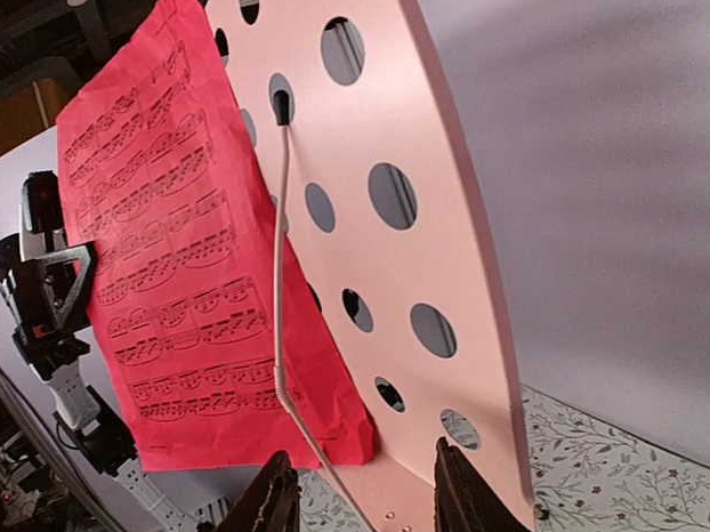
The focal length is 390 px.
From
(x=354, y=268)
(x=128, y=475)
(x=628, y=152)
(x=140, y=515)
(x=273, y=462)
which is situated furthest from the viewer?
(x=140, y=515)

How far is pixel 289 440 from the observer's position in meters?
0.22

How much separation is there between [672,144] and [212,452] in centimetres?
57.4

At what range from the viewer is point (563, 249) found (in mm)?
592

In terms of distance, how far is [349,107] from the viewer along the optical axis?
0.11 metres

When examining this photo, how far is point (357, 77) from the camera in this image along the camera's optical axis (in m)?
0.10

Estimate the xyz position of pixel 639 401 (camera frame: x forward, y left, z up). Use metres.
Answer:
(0.540, -0.511, -0.244)

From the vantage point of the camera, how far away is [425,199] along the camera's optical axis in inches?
3.80

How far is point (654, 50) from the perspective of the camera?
1.031 ft

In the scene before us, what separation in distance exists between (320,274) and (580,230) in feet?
1.72

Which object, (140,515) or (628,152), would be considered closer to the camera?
(628,152)

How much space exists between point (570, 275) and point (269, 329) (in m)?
0.57

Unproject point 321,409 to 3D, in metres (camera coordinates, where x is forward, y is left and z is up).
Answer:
(0.206, 0.019, -0.079)

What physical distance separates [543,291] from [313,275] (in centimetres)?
61.7

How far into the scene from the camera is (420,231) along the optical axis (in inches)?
4.09

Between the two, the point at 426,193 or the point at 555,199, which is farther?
the point at 555,199

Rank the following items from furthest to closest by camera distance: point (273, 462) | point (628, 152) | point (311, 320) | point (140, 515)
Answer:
point (140, 515) > point (628, 152) > point (311, 320) > point (273, 462)

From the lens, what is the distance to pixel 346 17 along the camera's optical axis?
88 millimetres

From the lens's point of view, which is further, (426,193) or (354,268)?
(354,268)

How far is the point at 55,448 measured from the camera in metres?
0.62

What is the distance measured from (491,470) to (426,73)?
0.13 m

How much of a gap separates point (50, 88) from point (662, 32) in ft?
11.11

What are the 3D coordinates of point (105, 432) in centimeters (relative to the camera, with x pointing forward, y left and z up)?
(49.9, 40.2, -26.7)
